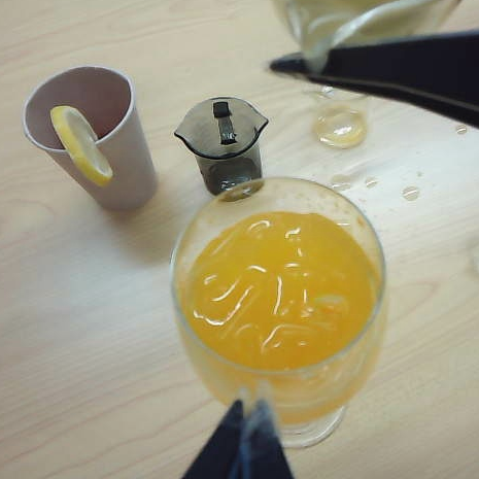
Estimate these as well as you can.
Operator: Does the width of the cup at pixel x=102, y=93 exceed 8.5 cm?
Robot: No.
Operator: how long is the cup at pixel x=102, y=93 actually, not in the image
I need it in cm. Number only.
Robot: 10.3
